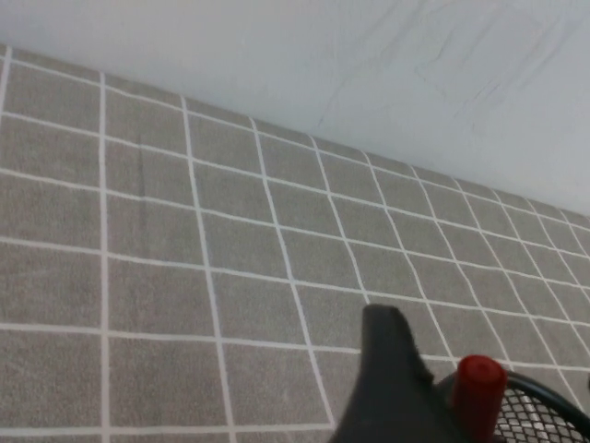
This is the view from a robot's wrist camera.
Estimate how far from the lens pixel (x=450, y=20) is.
The depth is 0.354 meters.
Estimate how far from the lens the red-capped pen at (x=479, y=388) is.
The depth is 0.104 meters.
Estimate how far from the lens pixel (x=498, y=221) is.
The depth is 0.457 meters.
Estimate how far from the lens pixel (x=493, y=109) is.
The depth is 0.421 meters.
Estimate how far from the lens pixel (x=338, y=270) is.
The depth is 0.319 meters.
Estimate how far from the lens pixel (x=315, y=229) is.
The depth is 0.335 meters.
